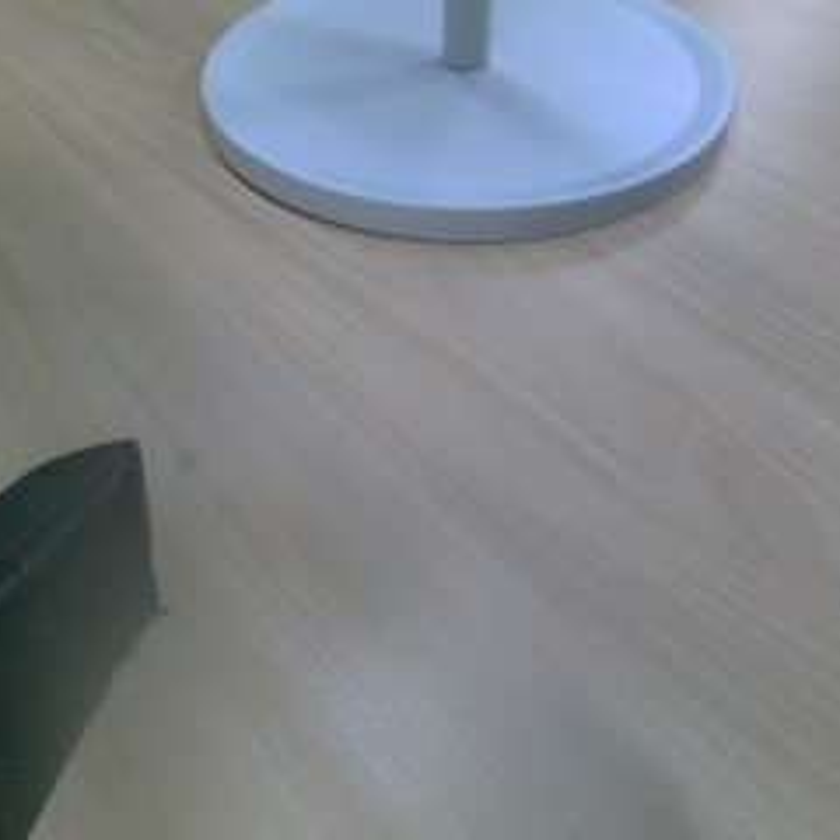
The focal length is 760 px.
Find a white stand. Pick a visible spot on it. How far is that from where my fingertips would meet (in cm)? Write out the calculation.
Where the fingertips would meet: pixel (493, 463), depth ≈ 11.2 cm
White stand: pixel (523, 138), depth ≈ 26.6 cm
Ahead = object depth - fingertip depth = 26.6 - 11.2 = 15.4 cm
Right of the fingertips ≈ 2.3 cm
Down from the fingertips ≈ -10.5 cm
Total distance = √(ahead² + right² + down²) = √(15.4² + 2.3² + (-10.5)²) = 18.8 cm
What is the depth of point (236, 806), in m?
0.14
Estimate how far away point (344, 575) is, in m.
0.17
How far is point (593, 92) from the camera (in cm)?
28.5
